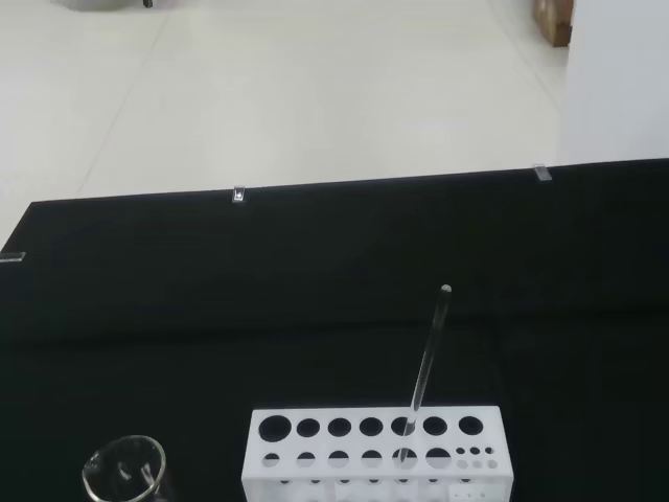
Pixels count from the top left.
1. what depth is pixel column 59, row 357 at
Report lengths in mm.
Looks like 782 millimetres.
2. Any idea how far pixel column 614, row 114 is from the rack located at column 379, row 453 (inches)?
Best guess: 46.8 inches.
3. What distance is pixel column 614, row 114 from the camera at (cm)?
Depth: 146.3 centimetres.
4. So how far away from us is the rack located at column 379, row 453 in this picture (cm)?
The camera is 55.3 centimetres from the rack located at column 379, row 453.
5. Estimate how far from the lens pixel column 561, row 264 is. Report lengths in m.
0.861 metres from the camera.
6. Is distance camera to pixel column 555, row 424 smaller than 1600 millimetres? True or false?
true
